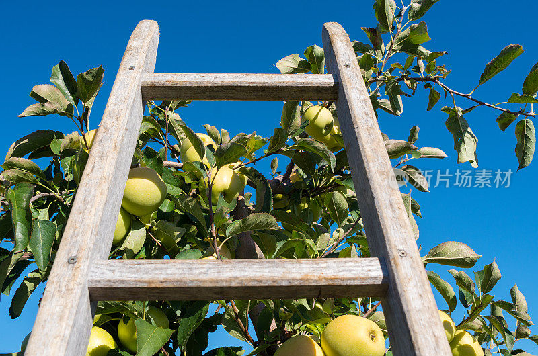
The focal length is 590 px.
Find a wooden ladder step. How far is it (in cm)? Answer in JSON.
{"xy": [235, 279], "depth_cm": 57.2}
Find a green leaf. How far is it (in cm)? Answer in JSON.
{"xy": [21, 213], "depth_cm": 72.6}
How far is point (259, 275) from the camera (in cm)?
57.4
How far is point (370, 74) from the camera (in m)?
1.098
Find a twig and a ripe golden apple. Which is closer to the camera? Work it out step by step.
Twig: at (241, 324), depth ≈ 84.4 cm
Ripe golden apple: at (352, 337), depth ≈ 71.5 cm
Comparison: 71.5 < 84.4
Answer: ripe golden apple
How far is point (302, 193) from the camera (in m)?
1.103
